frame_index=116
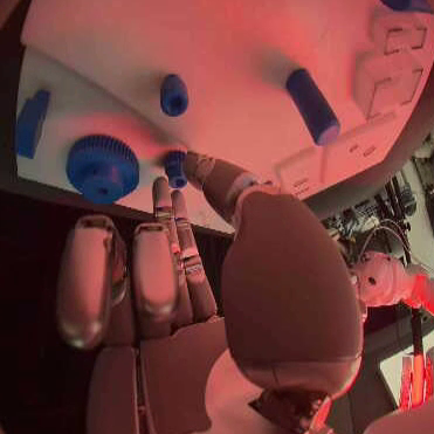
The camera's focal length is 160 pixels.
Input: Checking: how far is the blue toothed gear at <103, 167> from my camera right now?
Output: about 3.8 inches
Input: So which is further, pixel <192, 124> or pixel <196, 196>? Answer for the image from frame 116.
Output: pixel <196, 196>
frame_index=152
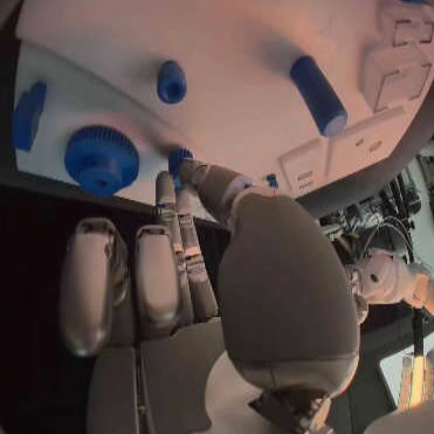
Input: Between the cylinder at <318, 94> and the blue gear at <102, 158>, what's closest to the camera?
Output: the cylinder
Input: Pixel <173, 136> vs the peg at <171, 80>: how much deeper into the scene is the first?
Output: about 2.1 inches
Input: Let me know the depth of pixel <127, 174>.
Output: about 4.6 inches
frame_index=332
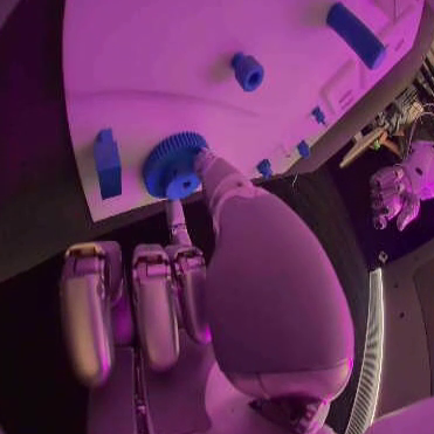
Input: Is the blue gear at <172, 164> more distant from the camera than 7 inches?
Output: no
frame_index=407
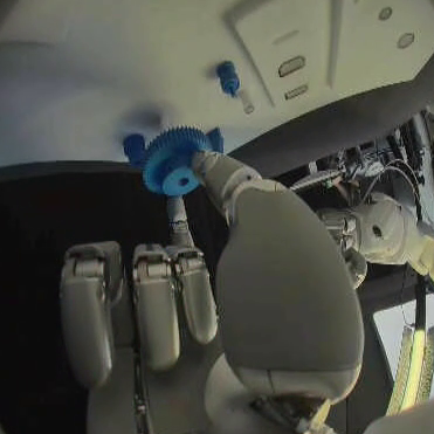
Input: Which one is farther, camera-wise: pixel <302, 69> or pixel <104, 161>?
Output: pixel <104, 161>
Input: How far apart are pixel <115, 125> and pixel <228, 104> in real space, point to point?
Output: about 4.1 inches
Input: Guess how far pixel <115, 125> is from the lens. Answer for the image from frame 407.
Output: about 4.3 inches
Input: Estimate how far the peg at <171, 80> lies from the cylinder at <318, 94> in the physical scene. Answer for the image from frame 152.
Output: about 2.6 inches
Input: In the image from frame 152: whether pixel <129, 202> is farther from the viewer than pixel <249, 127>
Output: yes
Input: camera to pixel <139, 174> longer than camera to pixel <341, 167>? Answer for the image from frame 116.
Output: no
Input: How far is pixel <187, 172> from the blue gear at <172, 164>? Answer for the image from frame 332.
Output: about 0.5 inches
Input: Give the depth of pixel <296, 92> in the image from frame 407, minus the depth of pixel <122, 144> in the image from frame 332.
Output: 1.6 inches
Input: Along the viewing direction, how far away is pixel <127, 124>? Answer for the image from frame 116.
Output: about 3.4 inches
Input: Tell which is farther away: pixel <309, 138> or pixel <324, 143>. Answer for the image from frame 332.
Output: pixel <324, 143>
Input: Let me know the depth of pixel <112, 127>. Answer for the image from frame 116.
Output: about 3.3 inches
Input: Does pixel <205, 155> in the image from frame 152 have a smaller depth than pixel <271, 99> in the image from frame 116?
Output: no
